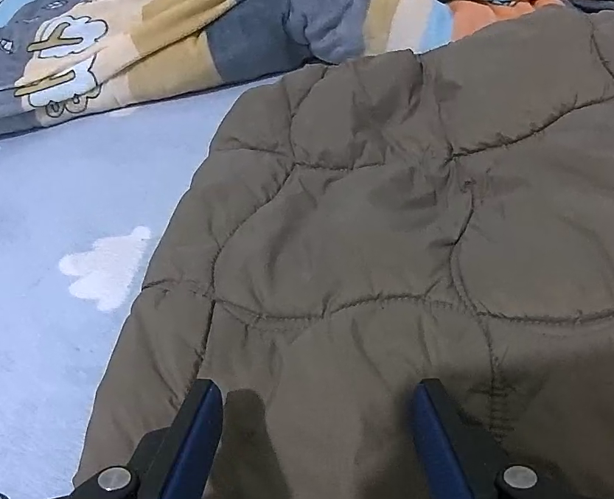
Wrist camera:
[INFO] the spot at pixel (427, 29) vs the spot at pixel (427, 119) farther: The spot at pixel (427, 29).
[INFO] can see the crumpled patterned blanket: Yes.
